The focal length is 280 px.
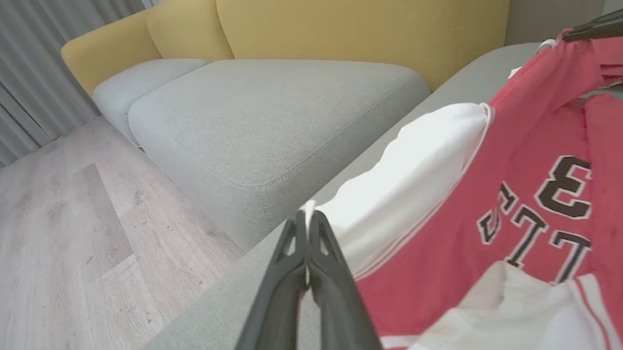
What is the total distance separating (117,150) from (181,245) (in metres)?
1.266

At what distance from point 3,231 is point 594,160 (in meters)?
2.178

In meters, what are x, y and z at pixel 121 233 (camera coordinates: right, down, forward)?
(-0.734, 0.226, 1.039)

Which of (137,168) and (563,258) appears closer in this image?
(563,258)

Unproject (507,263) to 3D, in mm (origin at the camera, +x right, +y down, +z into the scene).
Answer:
(149, 67, 207)

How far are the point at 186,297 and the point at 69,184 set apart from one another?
139.2cm

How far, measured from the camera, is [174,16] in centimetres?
163.5

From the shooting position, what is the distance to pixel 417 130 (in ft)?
0.539

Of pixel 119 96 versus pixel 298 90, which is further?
pixel 119 96

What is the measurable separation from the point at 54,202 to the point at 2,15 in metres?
1.903

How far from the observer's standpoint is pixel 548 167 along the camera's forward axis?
268mm

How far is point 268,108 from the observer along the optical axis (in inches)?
25.62

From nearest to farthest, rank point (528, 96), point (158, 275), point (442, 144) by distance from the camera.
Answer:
point (442, 144), point (528, 96), point (158, 275)

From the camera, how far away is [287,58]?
110.5 cm

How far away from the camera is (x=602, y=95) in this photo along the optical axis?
32.1cm

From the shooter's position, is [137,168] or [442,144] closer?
[442,144]

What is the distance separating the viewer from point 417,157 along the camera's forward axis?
148mm

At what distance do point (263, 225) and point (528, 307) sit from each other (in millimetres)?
387

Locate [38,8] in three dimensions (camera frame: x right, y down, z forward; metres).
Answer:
(-2.264, -1.388, 2.240)

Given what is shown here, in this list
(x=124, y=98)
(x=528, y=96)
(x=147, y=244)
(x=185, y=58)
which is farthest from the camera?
(x=185, y=58)

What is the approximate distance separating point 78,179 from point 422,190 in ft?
6.699

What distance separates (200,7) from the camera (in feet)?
4.519

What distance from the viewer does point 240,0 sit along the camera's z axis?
44.82 inches
